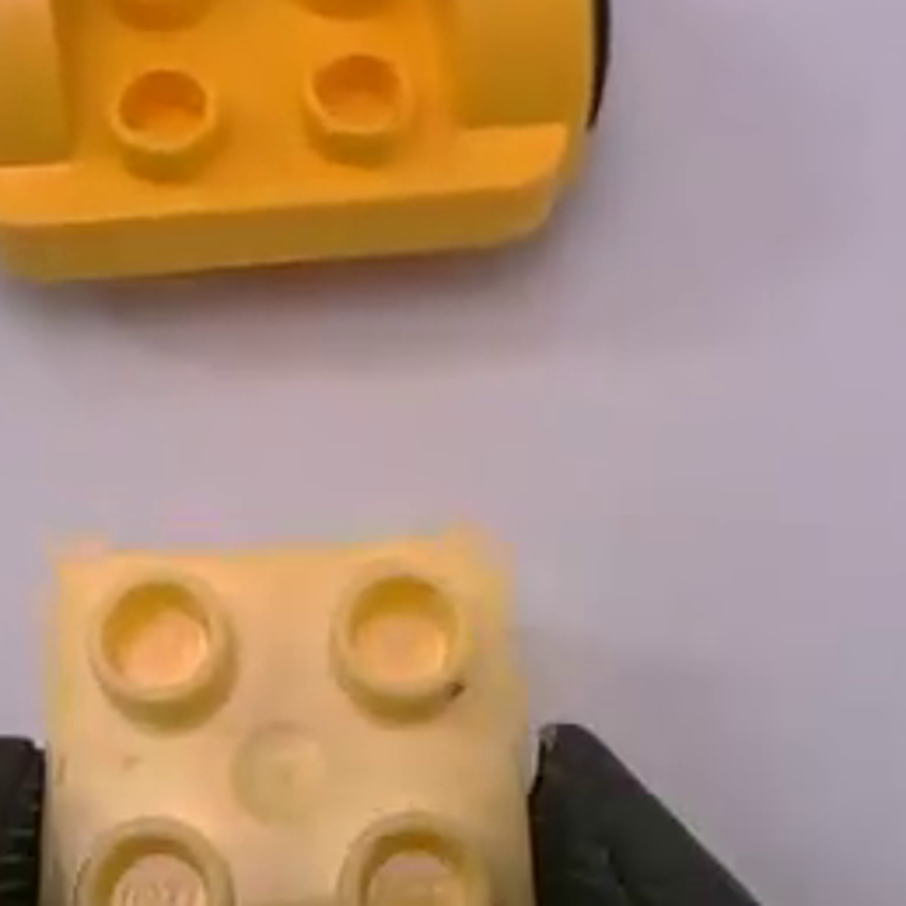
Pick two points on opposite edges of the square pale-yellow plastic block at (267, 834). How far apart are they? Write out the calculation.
True span ≈ 3.0 cm
Edge pixels: (47, 834), (526, 834)
Apparent span = 526 − 47 = 479 px
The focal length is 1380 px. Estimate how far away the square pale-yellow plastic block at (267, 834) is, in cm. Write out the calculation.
Depth = focal length × true span ÷ apparent span = 1380 × 3.0 ÷ 479 = 8.6 cm
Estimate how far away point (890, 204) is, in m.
0.134
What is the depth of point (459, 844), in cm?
8.4
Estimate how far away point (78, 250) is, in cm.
11.6
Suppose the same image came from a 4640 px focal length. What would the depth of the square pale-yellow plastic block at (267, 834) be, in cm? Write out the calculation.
Depth = focal length × true span ÷ apparent span = 4640 × 3.0 ÷ 479 = 29.1 cm
